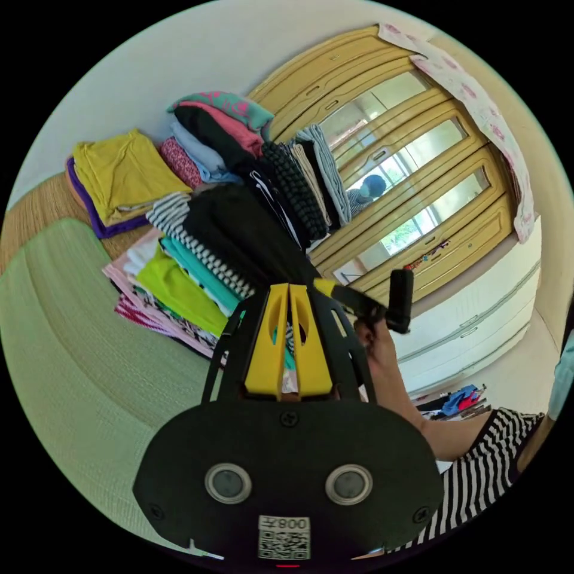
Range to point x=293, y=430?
The camera is 43 millimetres from point x=293, y=430.
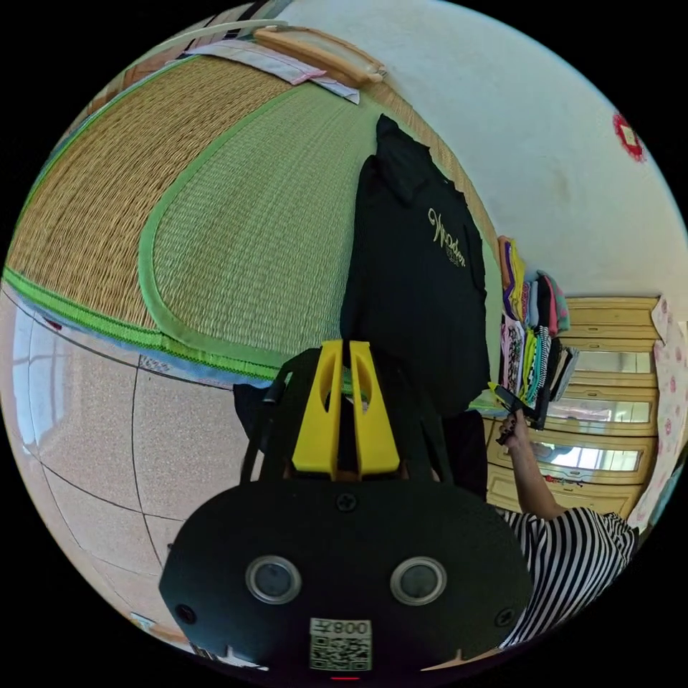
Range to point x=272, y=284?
The camera is 270 millimetres from point x=272, y=284.
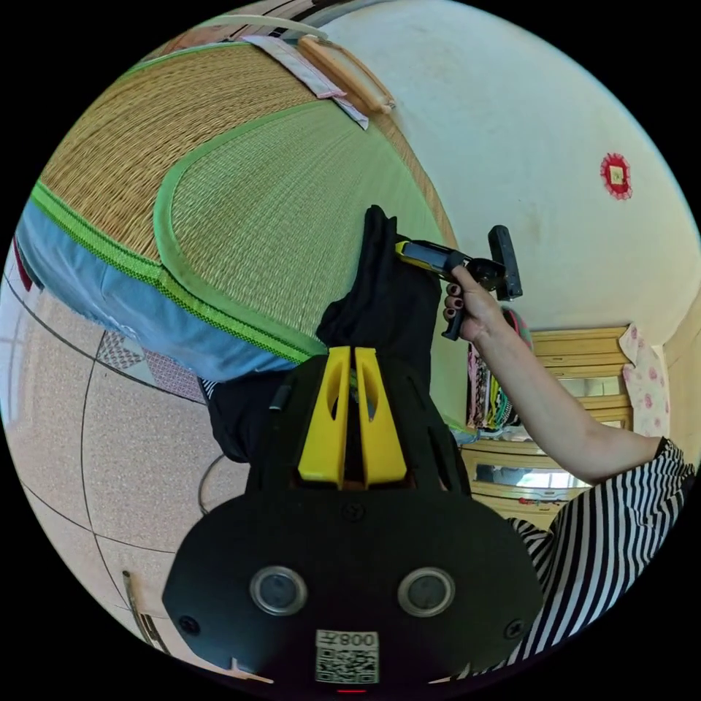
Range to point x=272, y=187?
The camera is 243 millimetres from point x=272, y=187.
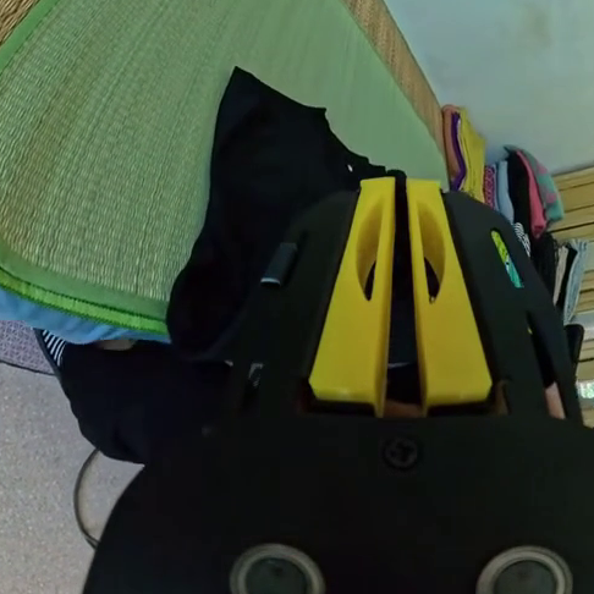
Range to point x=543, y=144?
The camera is 1938 millimetres from point x=543, y=144.
